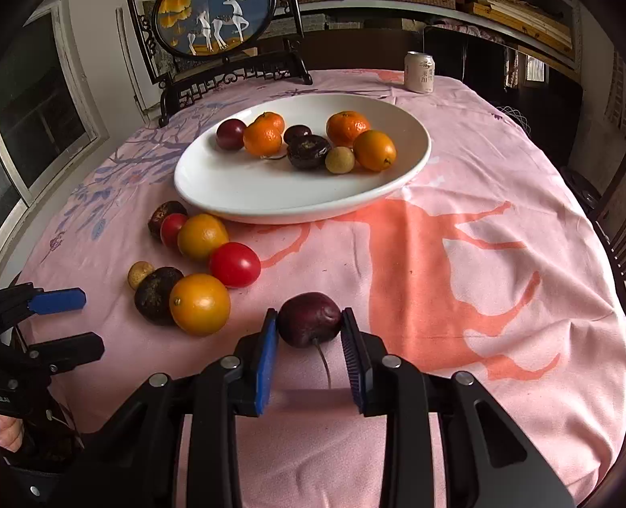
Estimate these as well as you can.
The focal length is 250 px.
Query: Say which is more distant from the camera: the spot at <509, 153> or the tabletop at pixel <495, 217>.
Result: The spot at <509, 153>
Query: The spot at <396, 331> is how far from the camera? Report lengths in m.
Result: 0.126 m
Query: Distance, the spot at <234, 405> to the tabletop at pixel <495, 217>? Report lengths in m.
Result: 0.219 m
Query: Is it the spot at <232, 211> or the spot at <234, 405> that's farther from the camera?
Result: The spot at <232, 211>
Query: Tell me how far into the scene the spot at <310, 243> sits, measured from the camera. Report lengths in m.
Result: 0.174 m
